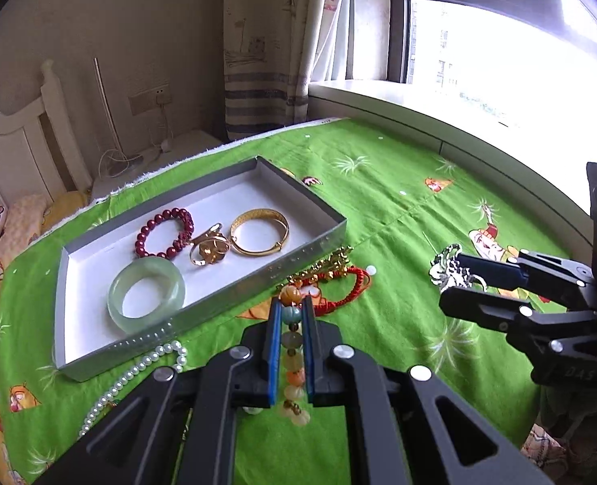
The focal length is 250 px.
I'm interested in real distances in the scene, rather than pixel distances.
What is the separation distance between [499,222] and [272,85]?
2.447 feet

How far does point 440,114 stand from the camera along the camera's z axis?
0.41 meters

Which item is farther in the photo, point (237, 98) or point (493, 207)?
point (237, 98)

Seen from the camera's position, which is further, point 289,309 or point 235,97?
point 235,97

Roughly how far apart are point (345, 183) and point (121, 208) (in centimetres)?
32.1

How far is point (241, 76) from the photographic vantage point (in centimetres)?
66.2

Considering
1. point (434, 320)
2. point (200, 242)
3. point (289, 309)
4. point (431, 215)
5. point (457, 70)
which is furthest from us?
point (457, 70)

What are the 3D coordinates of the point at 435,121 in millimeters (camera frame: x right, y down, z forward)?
(264, -232, 384)

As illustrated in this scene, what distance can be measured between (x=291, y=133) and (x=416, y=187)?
265 mm

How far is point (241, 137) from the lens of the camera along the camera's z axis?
0.78 m

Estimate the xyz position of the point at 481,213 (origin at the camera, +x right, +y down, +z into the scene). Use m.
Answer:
(0.260, -0.041, 0.282)

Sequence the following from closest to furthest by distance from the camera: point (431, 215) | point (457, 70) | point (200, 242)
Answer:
point (200, 242), point (431, 215), point (457, 70)

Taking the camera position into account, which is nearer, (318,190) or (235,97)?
(318,190)

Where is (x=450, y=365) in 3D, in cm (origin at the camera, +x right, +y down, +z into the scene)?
(11.9, 9.5, 14.9)

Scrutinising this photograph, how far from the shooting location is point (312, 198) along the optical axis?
25.3cm

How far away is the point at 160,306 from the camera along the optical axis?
0.17 meters

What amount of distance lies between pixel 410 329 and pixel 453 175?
0.980 feet

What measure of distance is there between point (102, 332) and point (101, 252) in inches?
4.48

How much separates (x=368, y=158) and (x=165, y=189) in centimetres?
31.9

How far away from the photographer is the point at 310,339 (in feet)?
0.29

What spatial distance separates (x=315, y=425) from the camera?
0.13m

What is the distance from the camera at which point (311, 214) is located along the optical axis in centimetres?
26.0

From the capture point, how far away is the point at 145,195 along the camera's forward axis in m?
0.32
